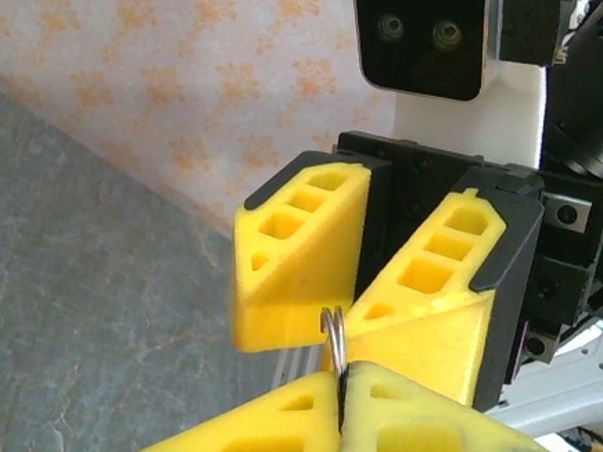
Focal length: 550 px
How far does the surface at [136, 284] sit from the surface at [602, 81], in metres? -> 0.477 m
Please determine how far apart the surface at [17, 416] and the surface at [160, 330] are. I need it in metres. -> 0.149 m
What's the distance from my viewpoint to the surface at [492, 50], in metres? -> 0.148 m
What's the depth of the surface at [602, 81] in this frame, in metres? -> 0.202 m
